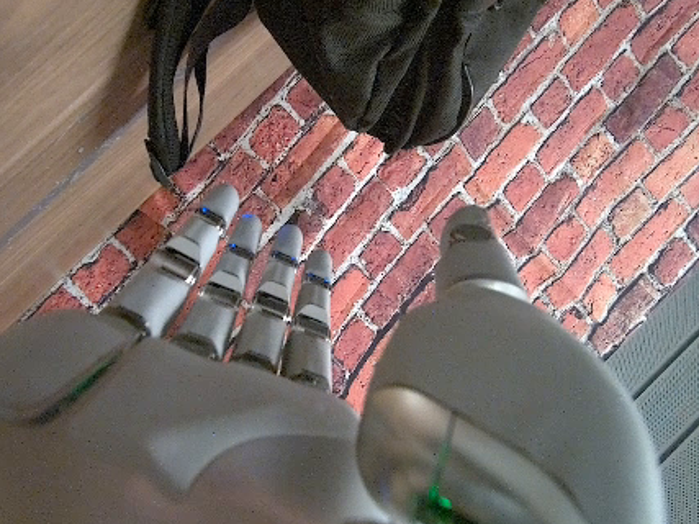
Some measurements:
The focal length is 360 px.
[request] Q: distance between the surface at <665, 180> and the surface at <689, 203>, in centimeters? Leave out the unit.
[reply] 7.4
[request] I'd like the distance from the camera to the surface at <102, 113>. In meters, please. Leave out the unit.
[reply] 0.288
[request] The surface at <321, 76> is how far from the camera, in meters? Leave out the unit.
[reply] 0.261
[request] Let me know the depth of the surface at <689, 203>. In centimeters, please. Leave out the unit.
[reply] 86.2
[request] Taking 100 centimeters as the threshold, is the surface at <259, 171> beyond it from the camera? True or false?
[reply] false
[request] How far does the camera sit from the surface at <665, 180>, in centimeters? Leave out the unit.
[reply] 84.6
